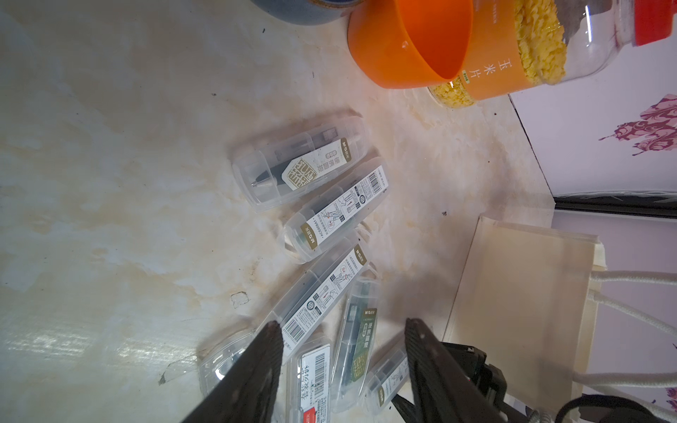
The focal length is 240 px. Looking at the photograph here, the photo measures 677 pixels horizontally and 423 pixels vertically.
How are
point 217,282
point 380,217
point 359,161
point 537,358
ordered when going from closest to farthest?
point 217,282 → point 359,161 → point 380,217 → point 537,358

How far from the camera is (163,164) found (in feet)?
0.520

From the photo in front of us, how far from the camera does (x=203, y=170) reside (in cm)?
17.2

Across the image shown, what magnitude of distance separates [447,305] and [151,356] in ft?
1.268

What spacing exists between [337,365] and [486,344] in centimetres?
24.2

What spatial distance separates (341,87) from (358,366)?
0.276 meters

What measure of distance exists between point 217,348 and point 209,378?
2.0 cm

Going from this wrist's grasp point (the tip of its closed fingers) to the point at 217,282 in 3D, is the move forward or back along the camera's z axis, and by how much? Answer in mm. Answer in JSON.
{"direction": "forward", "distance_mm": 88}

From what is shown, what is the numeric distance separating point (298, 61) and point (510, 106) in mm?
486

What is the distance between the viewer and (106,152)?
0.466 feet

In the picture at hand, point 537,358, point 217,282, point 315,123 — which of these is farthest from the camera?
point 537,358

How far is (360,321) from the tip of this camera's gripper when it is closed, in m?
0.180

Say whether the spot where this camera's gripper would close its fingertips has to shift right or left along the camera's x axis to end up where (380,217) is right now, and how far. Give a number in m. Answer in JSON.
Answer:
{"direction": "right", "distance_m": 0.048}

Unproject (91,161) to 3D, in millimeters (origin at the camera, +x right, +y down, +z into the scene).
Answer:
(-146, -23, 139)

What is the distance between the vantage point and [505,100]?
0.472m

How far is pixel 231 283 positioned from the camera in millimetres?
189

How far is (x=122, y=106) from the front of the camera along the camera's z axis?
0.145m

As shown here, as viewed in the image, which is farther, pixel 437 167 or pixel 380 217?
pixel 437 167

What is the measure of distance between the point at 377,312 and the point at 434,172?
19.8 cm

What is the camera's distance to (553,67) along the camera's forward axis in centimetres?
23.3

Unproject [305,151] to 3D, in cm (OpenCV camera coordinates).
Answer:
(-3.0, -4.1, 20.2)

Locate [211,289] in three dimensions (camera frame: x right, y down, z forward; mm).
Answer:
(-99, 62, 181)

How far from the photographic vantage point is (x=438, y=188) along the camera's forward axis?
1.160ft

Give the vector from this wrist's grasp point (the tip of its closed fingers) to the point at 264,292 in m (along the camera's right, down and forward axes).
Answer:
(-0.067, 0.022, 0.110)

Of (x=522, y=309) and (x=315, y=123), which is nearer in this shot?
(x=315, y=123)

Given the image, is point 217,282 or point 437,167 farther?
point 437,167

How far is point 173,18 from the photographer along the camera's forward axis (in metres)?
0.157
